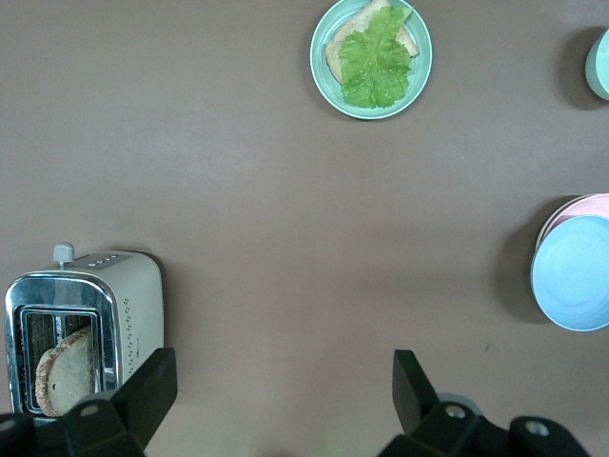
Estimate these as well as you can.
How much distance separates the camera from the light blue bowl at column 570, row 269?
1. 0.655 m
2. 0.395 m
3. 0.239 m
1
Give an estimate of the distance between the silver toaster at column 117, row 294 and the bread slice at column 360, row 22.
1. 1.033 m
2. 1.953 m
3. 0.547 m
3
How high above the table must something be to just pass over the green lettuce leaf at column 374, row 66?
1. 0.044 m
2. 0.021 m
1
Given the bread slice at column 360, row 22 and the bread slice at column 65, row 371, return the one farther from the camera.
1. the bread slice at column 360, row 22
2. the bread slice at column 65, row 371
1
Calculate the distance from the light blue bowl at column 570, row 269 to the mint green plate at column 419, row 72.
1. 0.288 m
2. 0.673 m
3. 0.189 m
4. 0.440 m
4
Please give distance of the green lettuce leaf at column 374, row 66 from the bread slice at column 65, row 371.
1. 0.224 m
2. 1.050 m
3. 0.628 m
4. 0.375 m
3
